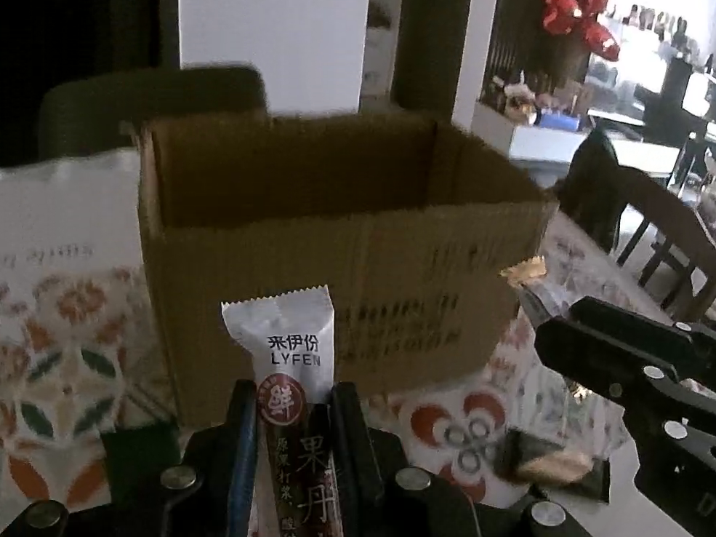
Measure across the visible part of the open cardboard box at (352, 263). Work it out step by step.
Actual span ~ 20.3 cm
Opposite edges: (337, 115), (366, 399)
Apparent span = sqrt((366 - 337)**2 + (399 - 115)**2) = 285 px
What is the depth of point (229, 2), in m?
1.12
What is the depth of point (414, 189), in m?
0.36
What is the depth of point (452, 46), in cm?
249.1
